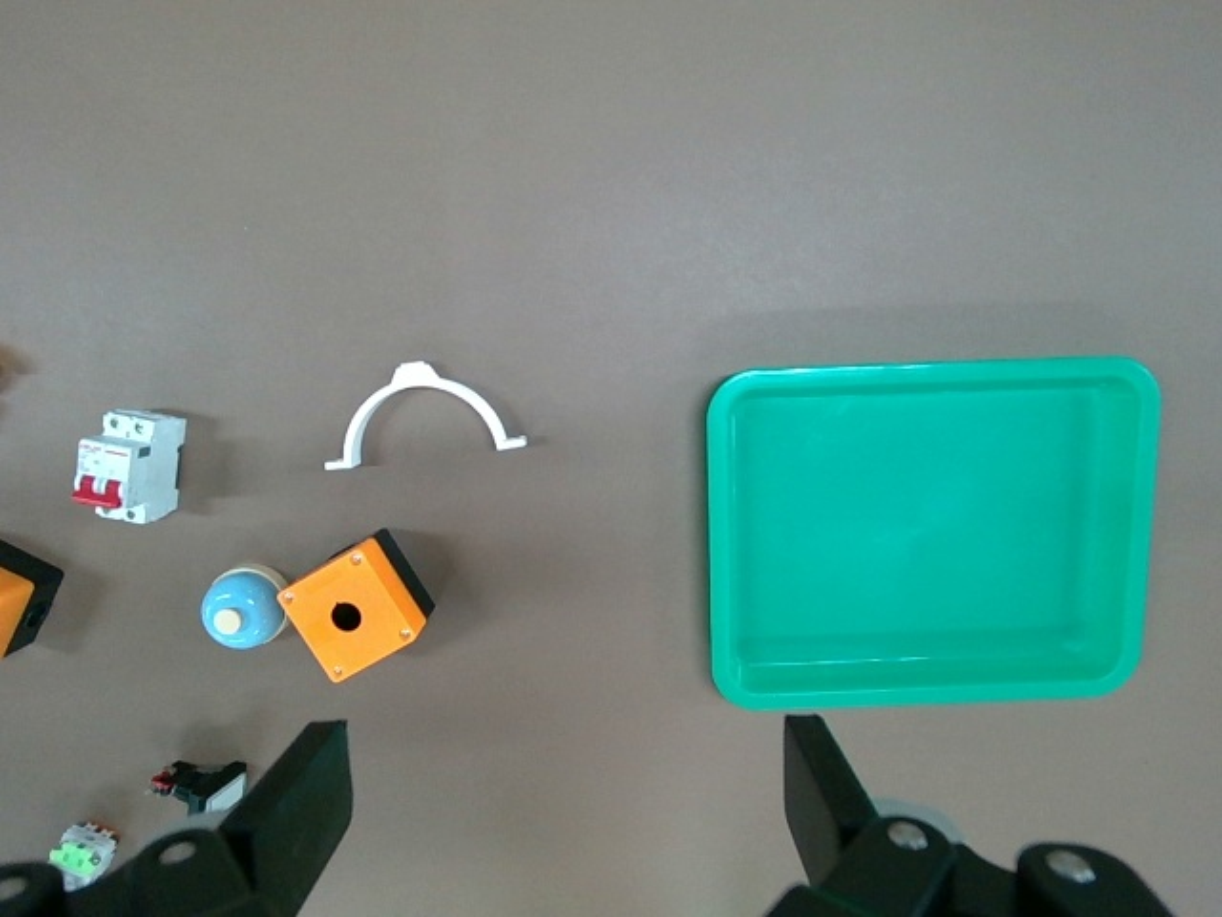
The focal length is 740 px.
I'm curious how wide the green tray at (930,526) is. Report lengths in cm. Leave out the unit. 32.8
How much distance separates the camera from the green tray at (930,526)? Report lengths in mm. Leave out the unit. 575
